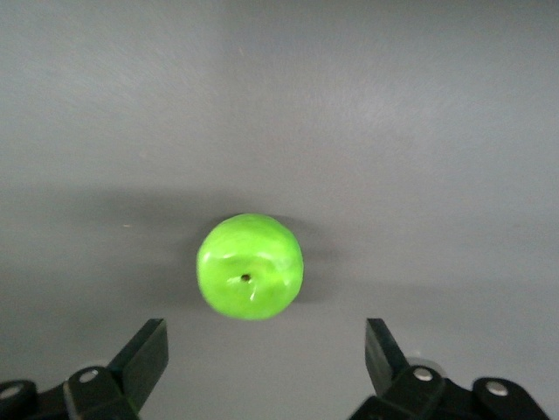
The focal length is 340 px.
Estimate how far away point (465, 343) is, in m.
0.313
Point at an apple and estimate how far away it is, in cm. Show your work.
Position in the image: (249, 258)
Endpoints: (196, 266), (303, 266)
Size in pixels = 303 - 196 = 107 px
Real size ≈ 7.2 cm
Distance = focal length × real size / size in pixels = 340 × 7.2 / 107 = 22.9 cm
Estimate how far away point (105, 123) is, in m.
0.267
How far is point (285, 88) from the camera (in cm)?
26.3
